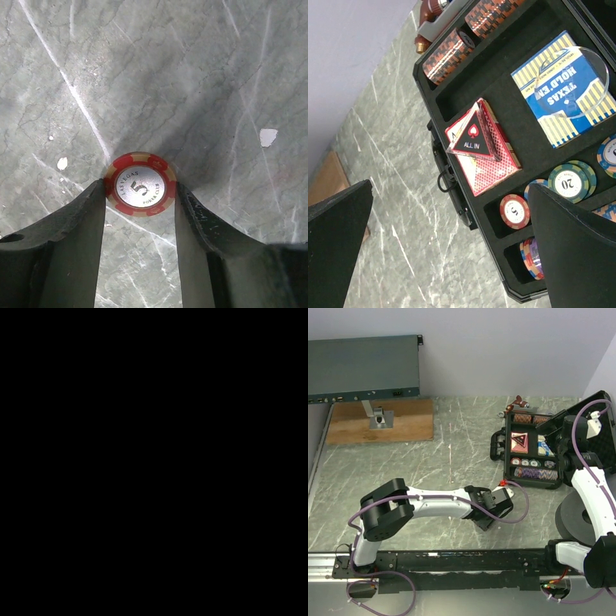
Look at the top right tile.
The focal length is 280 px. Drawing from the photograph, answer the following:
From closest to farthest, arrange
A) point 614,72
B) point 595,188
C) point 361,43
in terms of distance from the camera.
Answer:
point 614,72 < point 595,188 < point 361,43

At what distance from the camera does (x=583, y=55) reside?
0.796ft

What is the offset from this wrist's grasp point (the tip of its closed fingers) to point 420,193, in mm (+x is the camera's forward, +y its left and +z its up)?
(316, 62, -48)

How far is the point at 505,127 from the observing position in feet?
0.988

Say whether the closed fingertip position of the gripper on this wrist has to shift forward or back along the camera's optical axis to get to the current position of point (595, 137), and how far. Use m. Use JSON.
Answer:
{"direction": "forward", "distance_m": 0.096}

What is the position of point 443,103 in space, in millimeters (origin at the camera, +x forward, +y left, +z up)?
(375, 26, 68)

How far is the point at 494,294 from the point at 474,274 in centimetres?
3.9

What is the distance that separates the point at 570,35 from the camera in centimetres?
25.7

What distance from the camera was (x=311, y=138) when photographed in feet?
2.044

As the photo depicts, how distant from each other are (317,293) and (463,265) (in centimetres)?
33.9

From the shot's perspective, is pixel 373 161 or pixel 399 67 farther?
pixel 373 161

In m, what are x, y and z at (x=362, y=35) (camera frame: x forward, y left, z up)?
(0.481, 0.173, 0.207)

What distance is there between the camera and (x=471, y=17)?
31.6 cm

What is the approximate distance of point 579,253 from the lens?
8.4cm

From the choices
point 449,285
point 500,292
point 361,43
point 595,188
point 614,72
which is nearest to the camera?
point 614,72

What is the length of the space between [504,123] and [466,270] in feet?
0.761

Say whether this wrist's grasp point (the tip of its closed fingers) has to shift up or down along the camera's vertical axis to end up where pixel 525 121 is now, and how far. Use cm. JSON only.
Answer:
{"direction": "up", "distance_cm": 5.2}

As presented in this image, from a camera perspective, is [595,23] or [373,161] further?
[373,161]

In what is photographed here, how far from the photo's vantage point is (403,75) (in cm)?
49.6

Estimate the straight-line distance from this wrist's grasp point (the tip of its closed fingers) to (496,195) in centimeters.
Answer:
16.8

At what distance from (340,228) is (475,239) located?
1.002ft

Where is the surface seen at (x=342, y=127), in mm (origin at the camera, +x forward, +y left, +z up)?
(627, 272, 59)

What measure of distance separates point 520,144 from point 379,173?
0.335m

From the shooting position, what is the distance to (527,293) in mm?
289

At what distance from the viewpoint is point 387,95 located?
52.2cm

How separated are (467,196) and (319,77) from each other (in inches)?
14.68

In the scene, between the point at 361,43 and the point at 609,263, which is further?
the point at 361,43
